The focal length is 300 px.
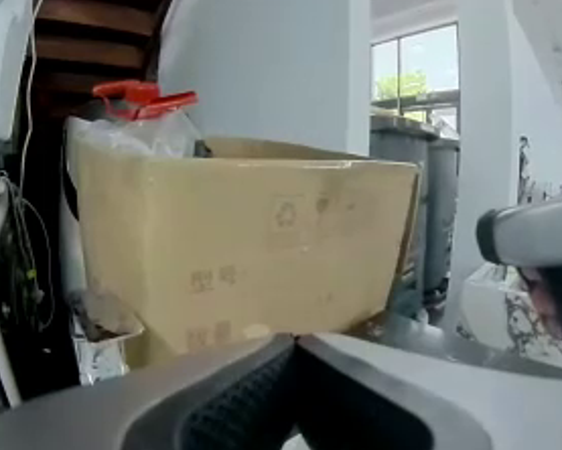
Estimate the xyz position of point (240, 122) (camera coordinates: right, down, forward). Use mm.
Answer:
(-166, -411, 1181)

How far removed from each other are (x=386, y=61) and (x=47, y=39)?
4335mm

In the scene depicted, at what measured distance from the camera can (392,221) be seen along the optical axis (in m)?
0.56

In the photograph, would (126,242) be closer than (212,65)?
Yes

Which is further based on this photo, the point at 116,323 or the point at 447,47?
the point at 447,47

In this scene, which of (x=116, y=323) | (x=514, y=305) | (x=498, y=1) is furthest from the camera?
(x=498, y=1)

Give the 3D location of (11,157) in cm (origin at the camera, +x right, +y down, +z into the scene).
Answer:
(-65.7, -14.8, 59.9)

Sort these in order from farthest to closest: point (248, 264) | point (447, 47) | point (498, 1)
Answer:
point (447, 47) > point (498, 1) > point (248, 264)

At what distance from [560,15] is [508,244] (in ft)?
13.42

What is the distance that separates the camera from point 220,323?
363 mm

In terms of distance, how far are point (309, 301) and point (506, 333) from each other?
0.73 m

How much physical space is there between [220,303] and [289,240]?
0.376 ft

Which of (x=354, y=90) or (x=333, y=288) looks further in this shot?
(x=354, y=90)

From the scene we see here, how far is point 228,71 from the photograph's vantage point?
4.053 ft

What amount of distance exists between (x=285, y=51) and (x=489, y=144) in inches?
39.96

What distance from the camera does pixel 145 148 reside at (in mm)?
467

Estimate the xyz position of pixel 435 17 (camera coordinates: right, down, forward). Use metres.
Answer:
(2.095, -2.801, 3.303)

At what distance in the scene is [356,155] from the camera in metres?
0.80

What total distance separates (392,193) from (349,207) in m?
0.13

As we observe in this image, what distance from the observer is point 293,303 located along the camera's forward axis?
0.43m

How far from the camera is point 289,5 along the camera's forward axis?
2.901ft

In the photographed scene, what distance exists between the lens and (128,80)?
6.316 feet

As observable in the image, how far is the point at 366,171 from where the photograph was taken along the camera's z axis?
45.4 cm
